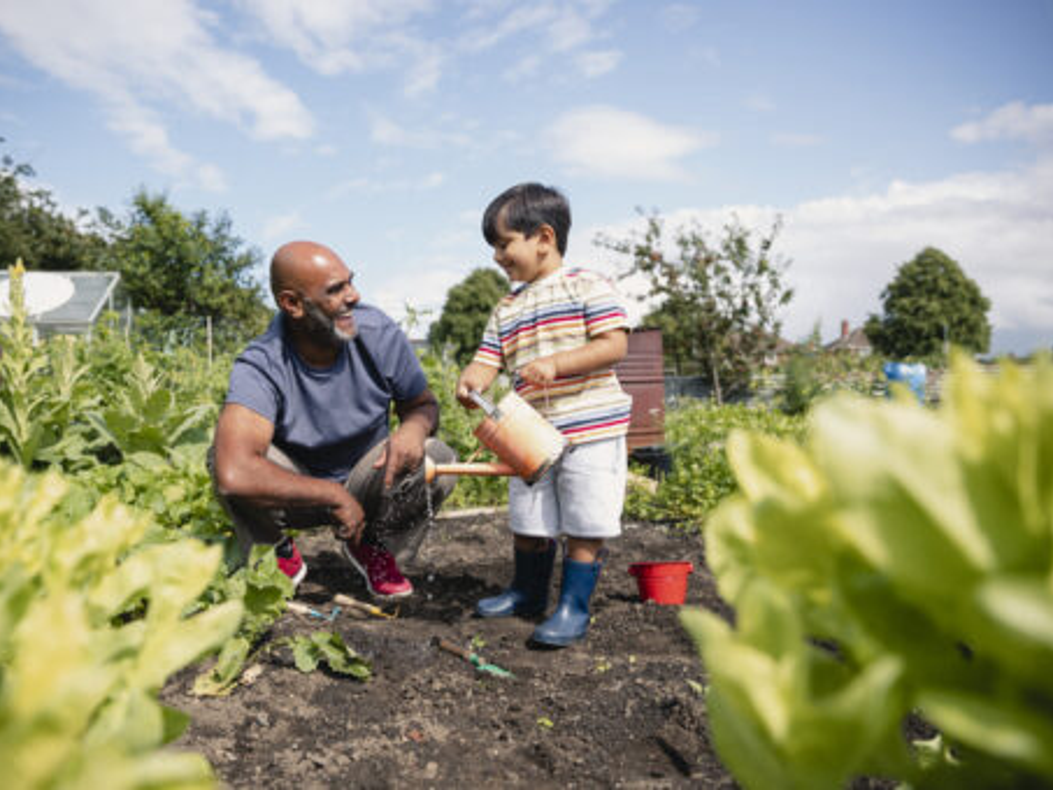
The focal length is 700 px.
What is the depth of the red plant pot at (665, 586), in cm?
282.4
